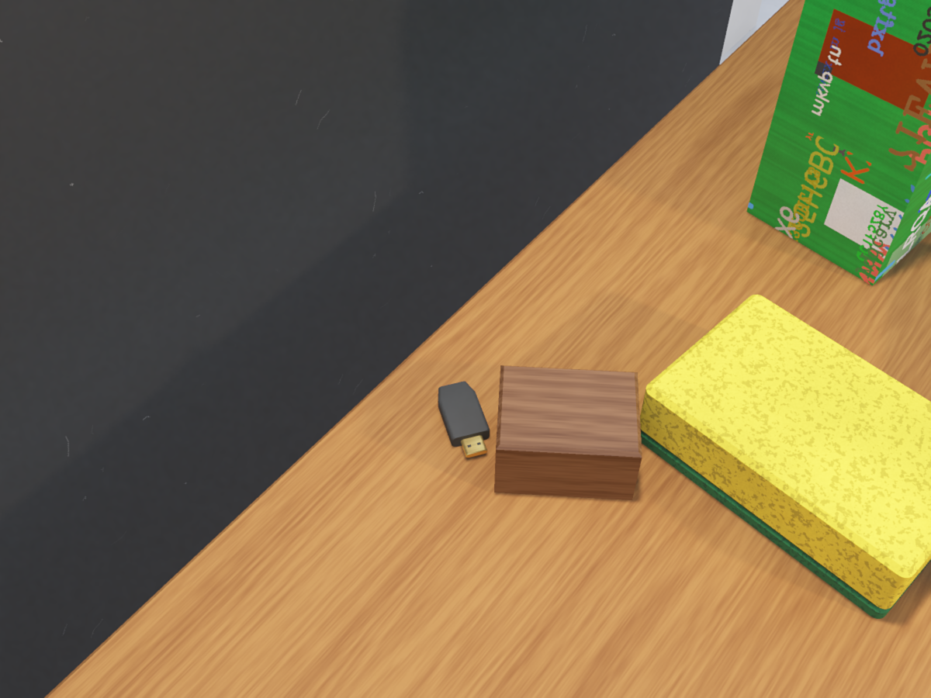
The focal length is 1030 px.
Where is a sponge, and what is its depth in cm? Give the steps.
Location: (802, 448)
Edge pixels: (749, 524), (870, 364)
Size in pixels = √((870 - 749)² + (524 - 364)²) = 201 px
Real size ≈ 7.2 cm
Distance = focal length × real size / size in pixels = 1030 × 7.2 / 201 = 36.9 cm
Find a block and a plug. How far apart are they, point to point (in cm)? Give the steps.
Block: at (568, 433), depth ≈ 34.6 cm
Plug: at (463, 418), depth ≈ 37.9 cm
Gap across the image ≈ 3.5 cm
Depth gap = 37.9 - 34.6 = 3.3 cm
Total distance = √(gap across the image² + depth gap²) = √(3.5² + 3.3²) = 4.8 cm
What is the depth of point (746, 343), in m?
0.370
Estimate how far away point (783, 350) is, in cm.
36.8
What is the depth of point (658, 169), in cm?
48.0
